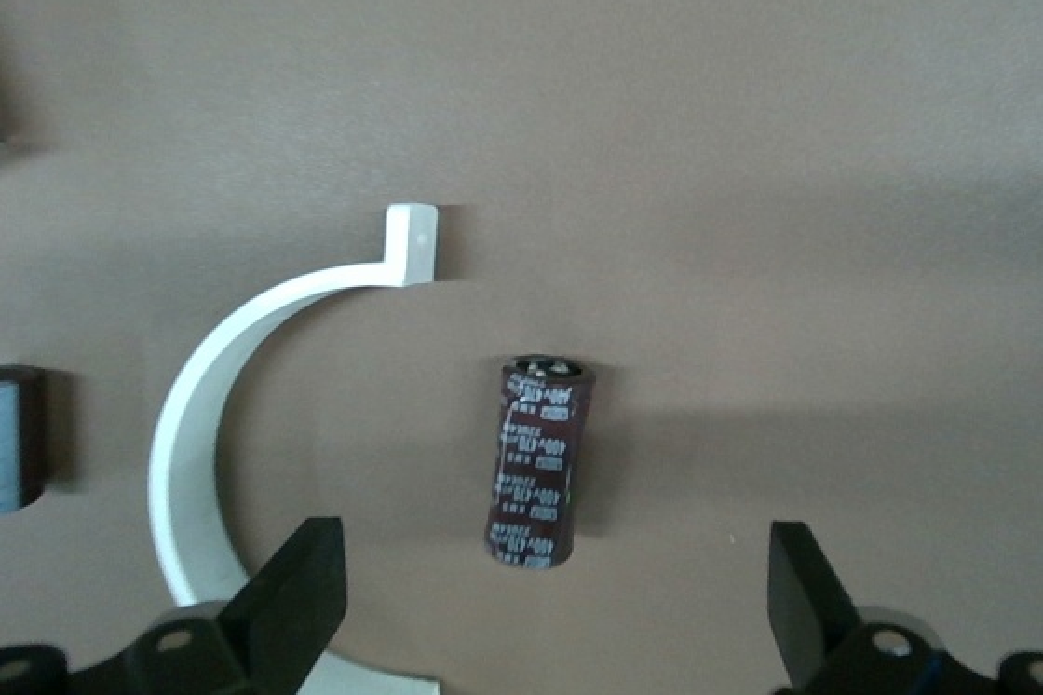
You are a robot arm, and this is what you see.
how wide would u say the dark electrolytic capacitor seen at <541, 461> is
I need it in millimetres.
24 millimetres.
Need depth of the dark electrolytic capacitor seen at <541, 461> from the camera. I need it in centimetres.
21.8 centimetres.
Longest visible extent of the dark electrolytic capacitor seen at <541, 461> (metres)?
0.065 metres.
